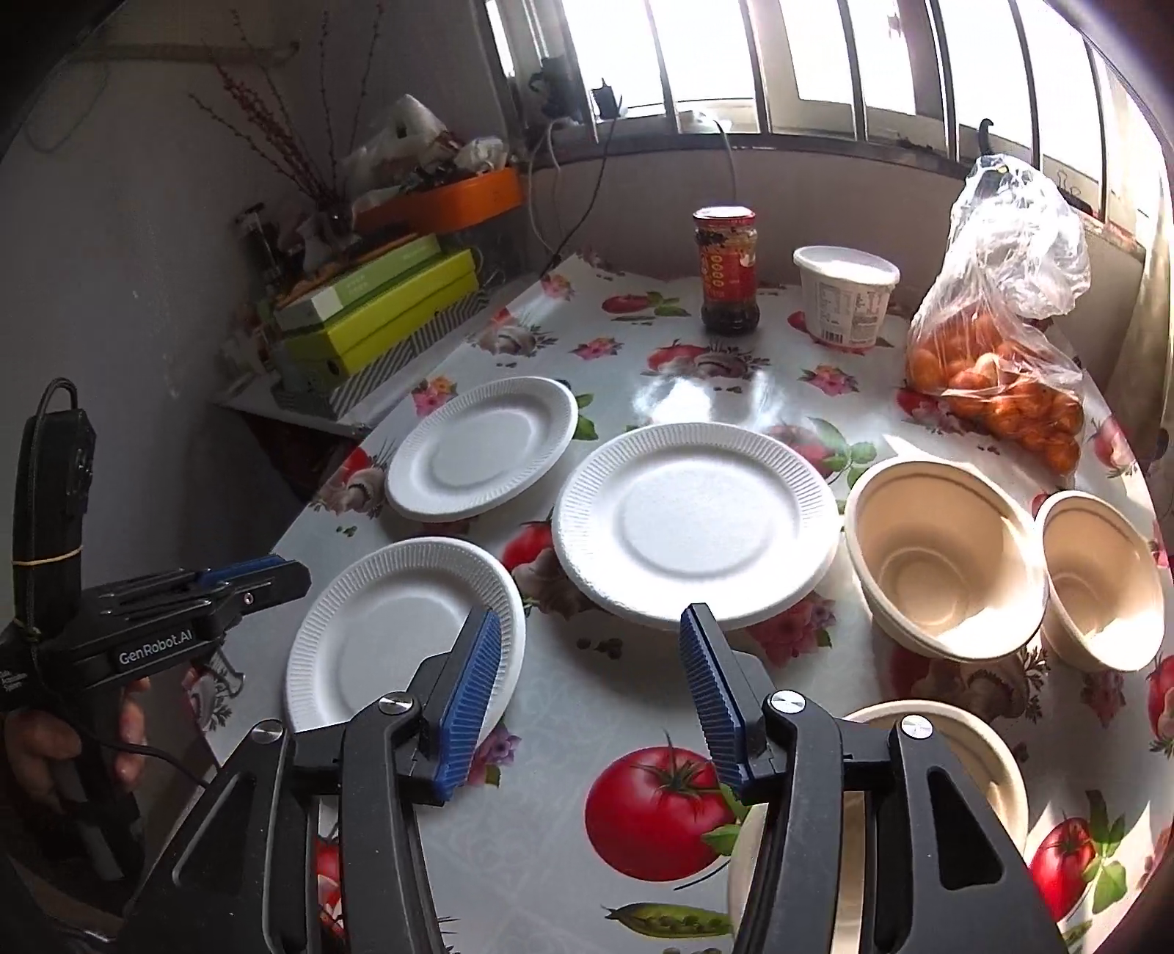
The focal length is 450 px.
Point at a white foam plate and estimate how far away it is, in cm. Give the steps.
Location: (499, 435)
Endpoints: (386, 493), (575, 404)
Size in pixels = √((575 - 386)² + (493 - 404)²) = 209 px
Real size ≈ 17.4 cm
Depth = focal length · real size / size in pixels = 450 · 17.4 / 209 = 37.5 cm
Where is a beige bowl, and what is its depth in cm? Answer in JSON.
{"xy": [947, 558], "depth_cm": 20.7}
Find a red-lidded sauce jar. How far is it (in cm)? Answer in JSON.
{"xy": [727, 236], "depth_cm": 37.5}
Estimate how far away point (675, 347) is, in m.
0.453
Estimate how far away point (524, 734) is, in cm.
20.7
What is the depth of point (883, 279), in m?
0.331
